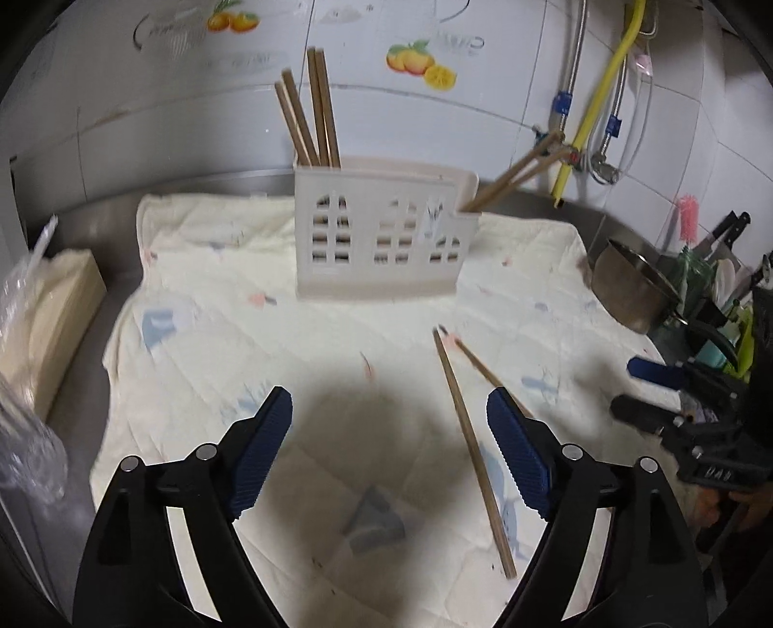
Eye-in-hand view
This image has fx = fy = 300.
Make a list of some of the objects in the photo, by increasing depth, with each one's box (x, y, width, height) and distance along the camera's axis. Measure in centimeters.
1. white quilted mat: [91, 195, 587, 433]; 16.2 cm
2. wooden chopstick: [315, 48, 26, 120]; 21.0 cm
3. wooden chopstick: [307, 47, 23, 120]; 21.9 cm
4. white plastic basket: [295, 157, 184, 141]; 26.9 cm
5. wooden chopstick: [459, 129, 103, 84]; 27.8 cm
6. metal saucepan: [592, 239, 145, 129]; 34.4 cm

